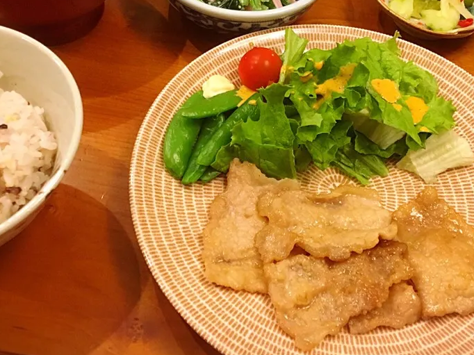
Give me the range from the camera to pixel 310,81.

about 40.0 cm

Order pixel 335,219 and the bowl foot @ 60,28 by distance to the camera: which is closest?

pixel 335,219

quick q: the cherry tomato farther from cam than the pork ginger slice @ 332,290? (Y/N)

Y

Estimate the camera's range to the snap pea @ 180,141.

about 38.8 cm

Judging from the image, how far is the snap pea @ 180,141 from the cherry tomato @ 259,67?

about 6.5 cm

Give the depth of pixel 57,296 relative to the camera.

about 34.8 cm

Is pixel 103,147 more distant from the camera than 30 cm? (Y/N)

Y

